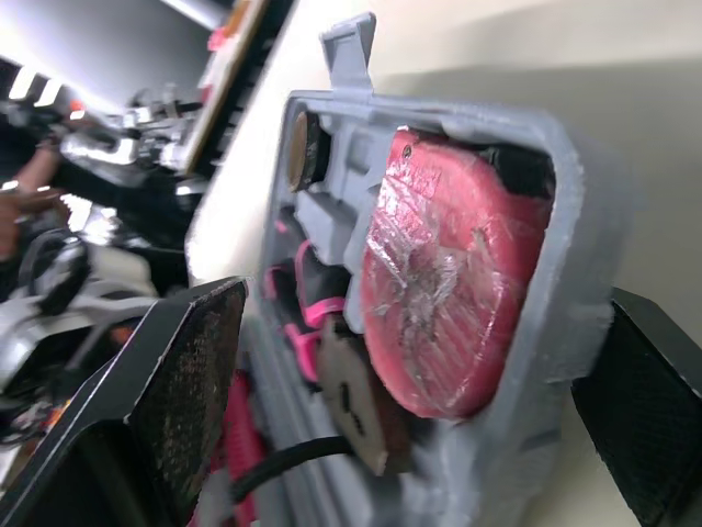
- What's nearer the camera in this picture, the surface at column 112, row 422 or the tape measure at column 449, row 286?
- The surface at column 112, row 422.
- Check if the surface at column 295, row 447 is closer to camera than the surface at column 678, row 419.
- No.
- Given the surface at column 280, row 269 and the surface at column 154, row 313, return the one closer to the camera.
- The surface at column 154, row 313.
